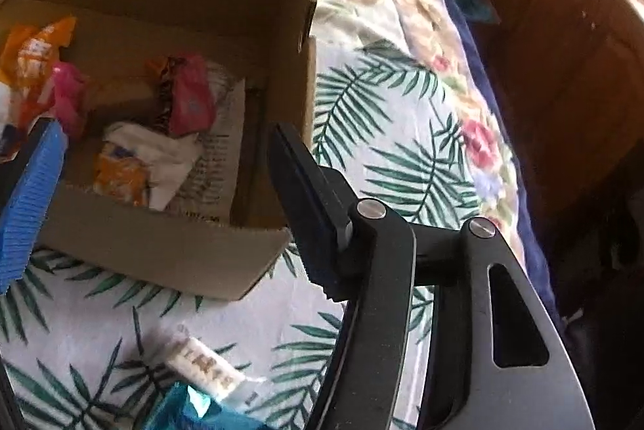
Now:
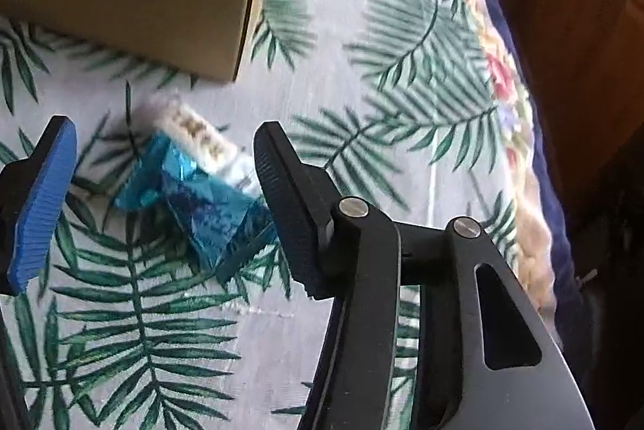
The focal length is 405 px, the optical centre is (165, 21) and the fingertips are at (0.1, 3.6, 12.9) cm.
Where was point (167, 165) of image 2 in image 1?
[186, 411]
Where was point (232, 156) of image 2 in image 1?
[240, 381]
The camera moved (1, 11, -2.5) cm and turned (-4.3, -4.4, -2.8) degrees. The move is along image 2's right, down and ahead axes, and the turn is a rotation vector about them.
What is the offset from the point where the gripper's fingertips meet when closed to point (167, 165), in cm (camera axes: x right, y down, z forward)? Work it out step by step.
In image 1: (186, 411)
Lens distortion: too large to triangulate
Estimated depth ≈ 15.8 cm
Right of the camera ≈ 0.1 cm
Down from the camera ≈ 5.8 cm
From the fingertips = (right, down, depth) − fingertips = (0.1, 5.8, 15.8) − (0.1, 3.6, 12.9) = (0.0, 2.2, 2.9) cm
Between the fingers? no
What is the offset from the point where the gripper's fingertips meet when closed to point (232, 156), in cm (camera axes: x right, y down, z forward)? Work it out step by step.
In image 1: (240, 381)
Lens distortion: too large to triangulate
Estimated depth ≈ 17.5 cm
Right of the camera ≈ 3.1 cm
Down from the camera ≈ 6.1 cm
From the fingertips = (right, down, depth) − fingertips = (3.1, 6.1, 17.5) − (0.1, 3.6, 12.9) = (3.0, 2.5, 4.6) cm
Between the fingers? no
